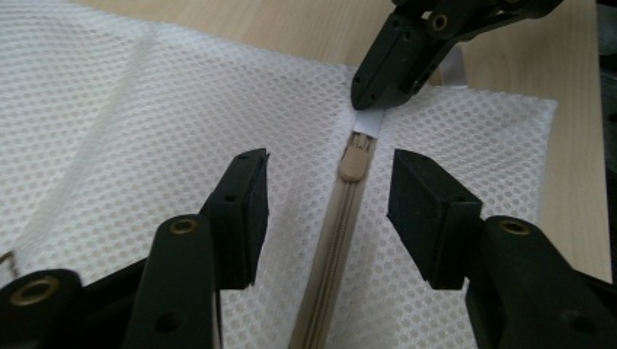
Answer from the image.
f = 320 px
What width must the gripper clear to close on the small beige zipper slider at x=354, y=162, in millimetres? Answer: 11 mm
